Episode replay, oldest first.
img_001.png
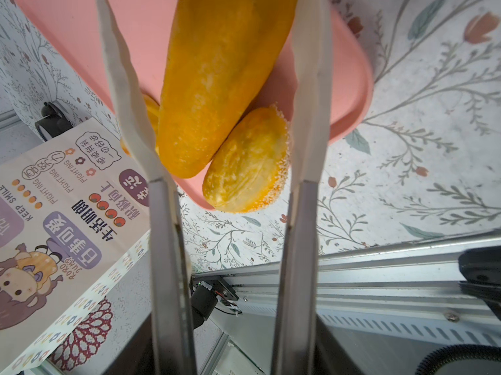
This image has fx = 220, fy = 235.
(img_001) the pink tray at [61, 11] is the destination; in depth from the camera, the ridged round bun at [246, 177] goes farther
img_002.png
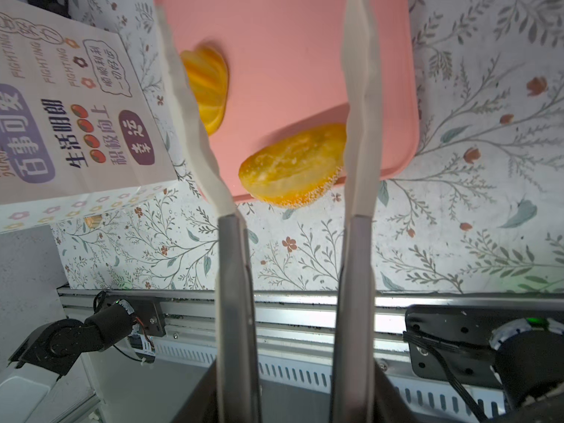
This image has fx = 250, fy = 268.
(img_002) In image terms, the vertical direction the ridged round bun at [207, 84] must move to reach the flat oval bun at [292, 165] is down.
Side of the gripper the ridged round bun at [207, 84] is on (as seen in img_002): left
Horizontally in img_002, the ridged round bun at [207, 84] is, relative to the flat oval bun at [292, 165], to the left.
